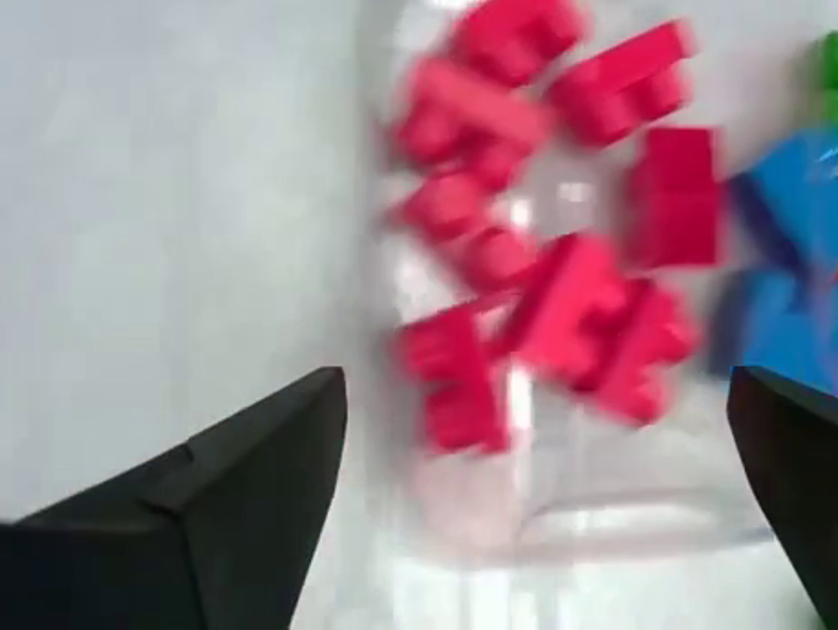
Query: Can I get the width of the red block at pixel <621, 88> (cm)?
Result: Approx. 3.8cm
Query: From the camera, how far is the red block at pixel <621, 88> (cm)?
Result: Approx. 26.8cm
Query: How much length does the red block at pixel <621, 88> have (cm)?
Result: Approx. 6.5cm
